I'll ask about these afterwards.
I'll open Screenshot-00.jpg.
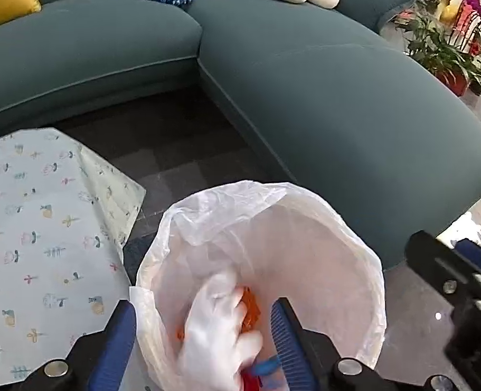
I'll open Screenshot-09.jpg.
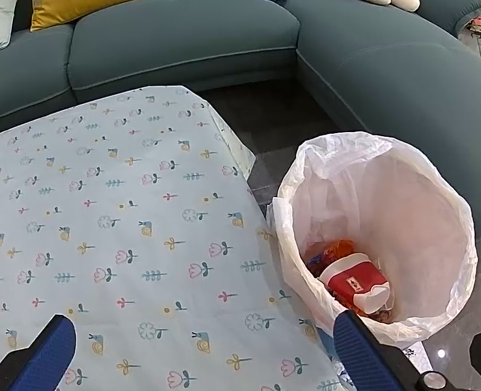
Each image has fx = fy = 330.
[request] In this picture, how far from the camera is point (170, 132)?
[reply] approximately 440mm
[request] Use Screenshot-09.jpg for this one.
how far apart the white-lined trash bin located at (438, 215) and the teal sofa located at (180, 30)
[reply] approximately 789mm
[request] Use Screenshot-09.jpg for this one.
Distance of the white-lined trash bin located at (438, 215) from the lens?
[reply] approximately 375mm
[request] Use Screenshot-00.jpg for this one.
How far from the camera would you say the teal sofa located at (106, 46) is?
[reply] approximately 733mm
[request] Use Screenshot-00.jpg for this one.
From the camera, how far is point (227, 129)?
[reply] approximately 1145mm
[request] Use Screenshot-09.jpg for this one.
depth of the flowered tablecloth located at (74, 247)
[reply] approximately 318mm
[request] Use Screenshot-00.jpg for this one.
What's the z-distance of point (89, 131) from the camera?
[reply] approximately 1027mm
